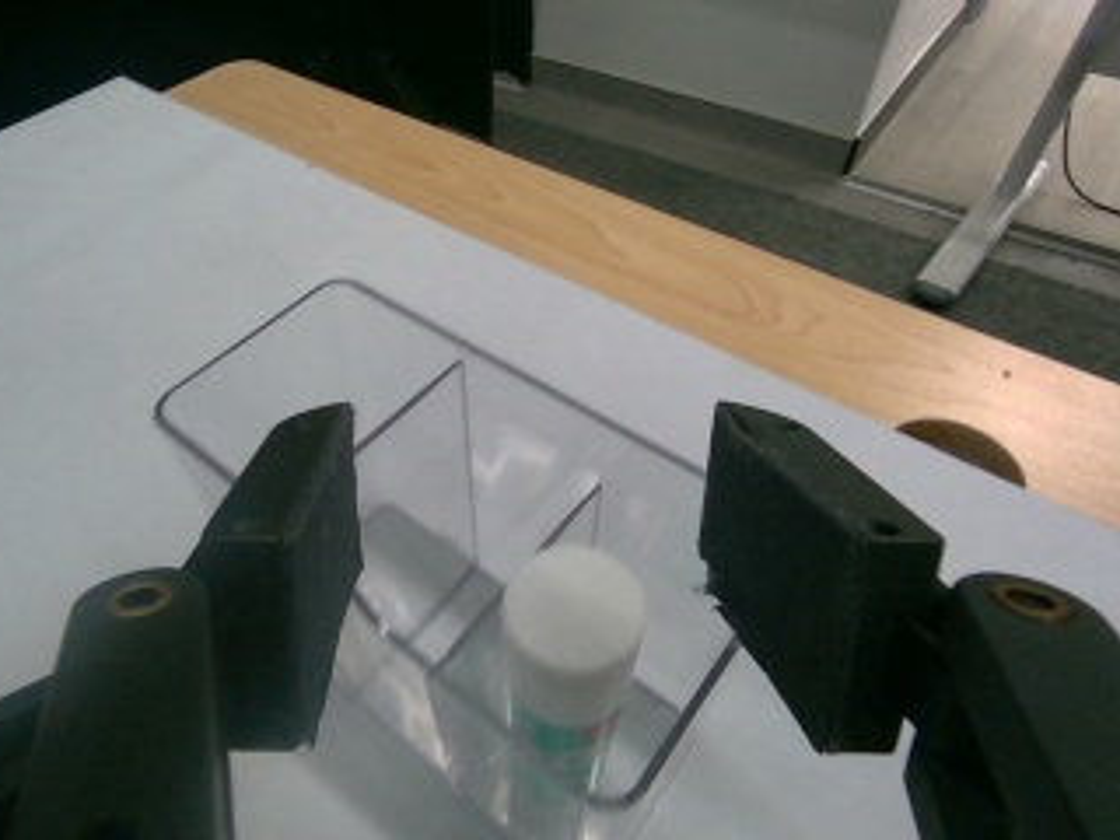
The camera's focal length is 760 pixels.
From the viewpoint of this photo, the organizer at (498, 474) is 20.7 centimeters away.
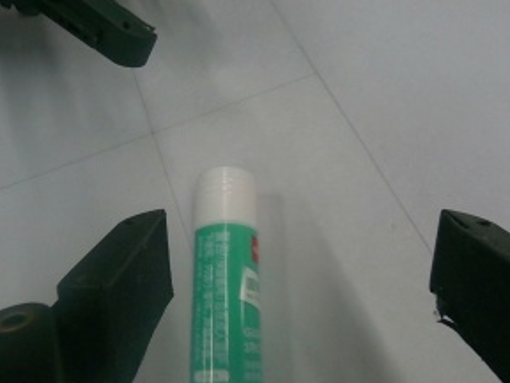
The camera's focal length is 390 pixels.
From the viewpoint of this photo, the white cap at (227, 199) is 14.6 centimeters away.
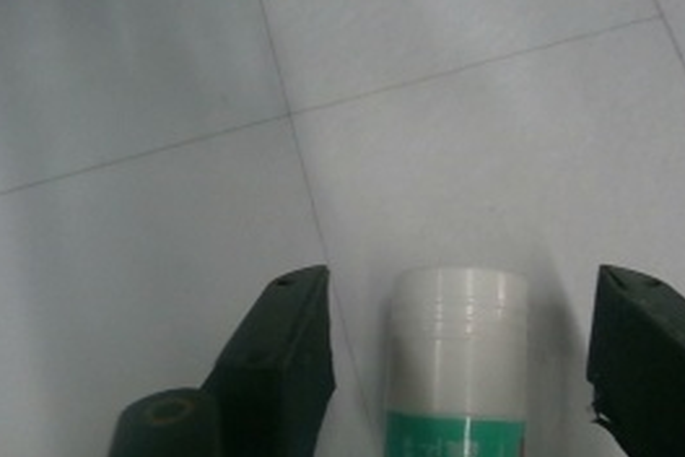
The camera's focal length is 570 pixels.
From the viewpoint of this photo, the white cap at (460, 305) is 9.3 centimeters away.
